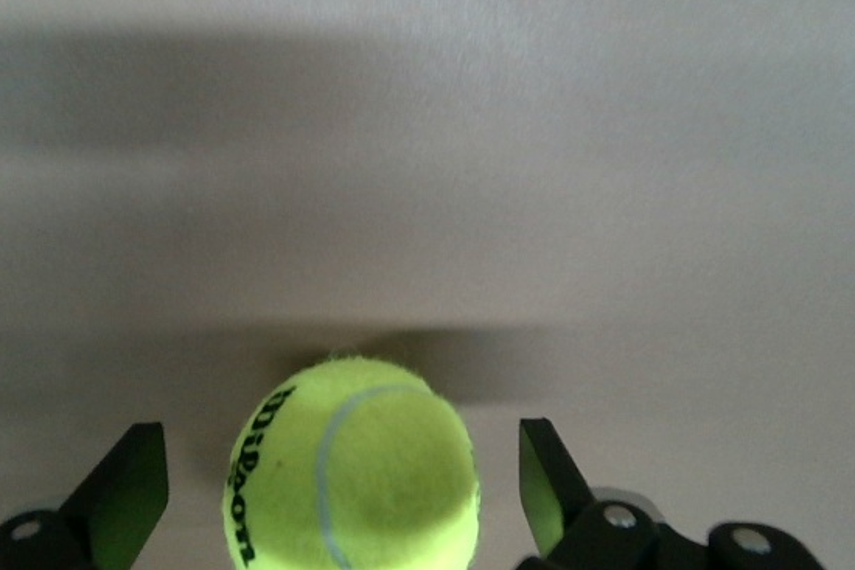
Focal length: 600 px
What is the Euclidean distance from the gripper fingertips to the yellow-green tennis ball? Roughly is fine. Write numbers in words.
three centimetres
